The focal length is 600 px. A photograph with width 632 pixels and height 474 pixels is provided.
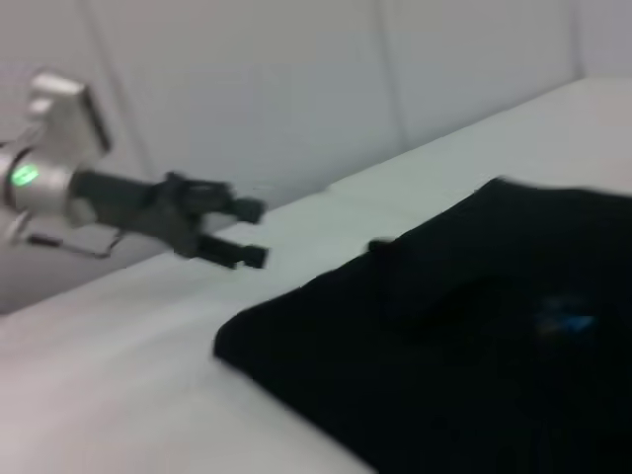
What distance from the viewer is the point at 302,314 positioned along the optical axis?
0.534m

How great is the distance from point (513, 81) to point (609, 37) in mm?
164

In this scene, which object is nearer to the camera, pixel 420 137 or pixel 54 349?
pixel 54 349

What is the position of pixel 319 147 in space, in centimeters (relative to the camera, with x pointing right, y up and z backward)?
(-0.4, 13.9, -91.1)

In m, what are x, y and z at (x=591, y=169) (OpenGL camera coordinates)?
(0.314, 0.081, -0.705)

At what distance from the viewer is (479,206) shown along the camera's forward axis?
678mm

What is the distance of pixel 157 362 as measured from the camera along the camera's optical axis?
0.521 metres

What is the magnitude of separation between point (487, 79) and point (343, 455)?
0.837 metres

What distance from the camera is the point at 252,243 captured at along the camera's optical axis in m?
0.748

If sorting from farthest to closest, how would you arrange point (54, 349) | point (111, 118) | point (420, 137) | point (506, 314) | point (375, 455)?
1. point (420, 137)
2. point (111, 118)
3. point (54, 349)
4. point (506, 314)
5. point (375, 455)

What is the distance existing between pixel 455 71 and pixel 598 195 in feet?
1.463

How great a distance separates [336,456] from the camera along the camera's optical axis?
1.179 feet

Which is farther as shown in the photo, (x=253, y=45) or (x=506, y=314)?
(x=253, y=45)

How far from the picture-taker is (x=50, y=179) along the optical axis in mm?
511

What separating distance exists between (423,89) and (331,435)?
723mm

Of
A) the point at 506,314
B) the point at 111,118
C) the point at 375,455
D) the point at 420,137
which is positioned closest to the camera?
the point at 375,455

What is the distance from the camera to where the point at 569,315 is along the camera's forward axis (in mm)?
442

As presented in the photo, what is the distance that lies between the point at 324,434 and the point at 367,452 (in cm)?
3.5

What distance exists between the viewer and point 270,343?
49.7 cm

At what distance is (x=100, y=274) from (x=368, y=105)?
468 mm

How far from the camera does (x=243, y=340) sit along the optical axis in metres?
0.512

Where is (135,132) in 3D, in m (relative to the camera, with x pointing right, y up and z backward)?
(-0.242, 0.137, -0.781)
